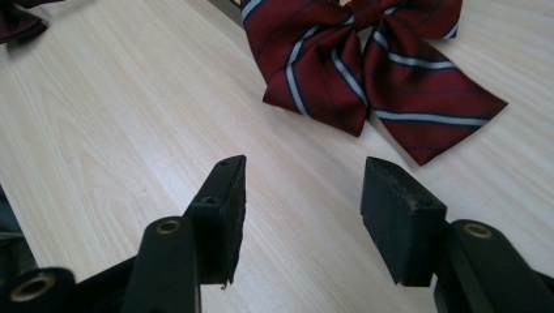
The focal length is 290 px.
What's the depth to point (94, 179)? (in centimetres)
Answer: 21.4 centimetres
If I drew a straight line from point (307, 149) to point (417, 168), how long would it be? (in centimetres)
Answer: 6.7 centimetres
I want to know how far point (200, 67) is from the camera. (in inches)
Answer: 8.7 inches
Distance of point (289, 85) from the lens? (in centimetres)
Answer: 16.5 centimetres
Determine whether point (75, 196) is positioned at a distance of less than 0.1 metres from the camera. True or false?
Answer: false
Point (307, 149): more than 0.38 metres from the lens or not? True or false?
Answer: false
